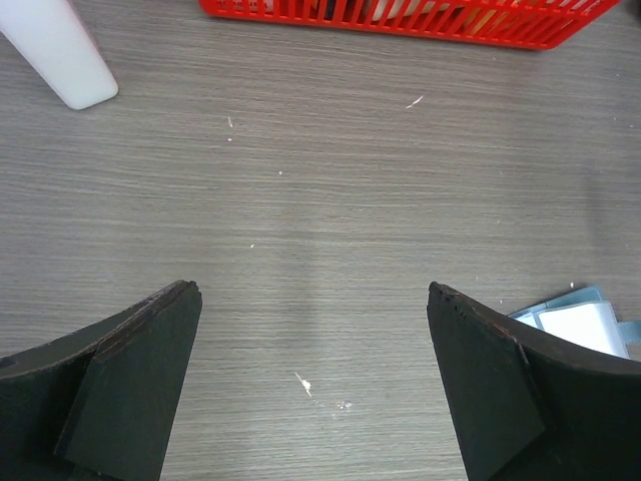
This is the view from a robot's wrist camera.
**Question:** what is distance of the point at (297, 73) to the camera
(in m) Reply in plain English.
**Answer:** From where the picture was taken, the point at (297, 73) is about 0.384 m away.

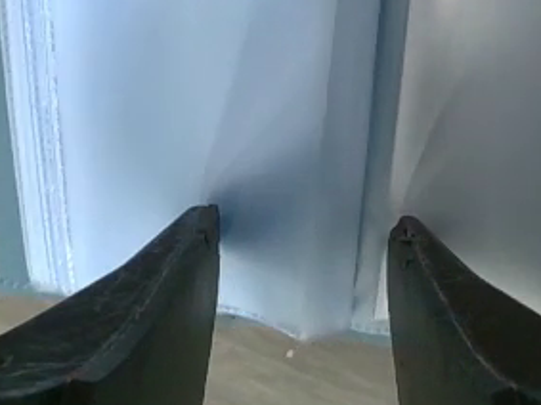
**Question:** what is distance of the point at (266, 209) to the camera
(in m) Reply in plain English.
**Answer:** From where the picture was taken, the point at (266, 209) is about 0.148 m away.

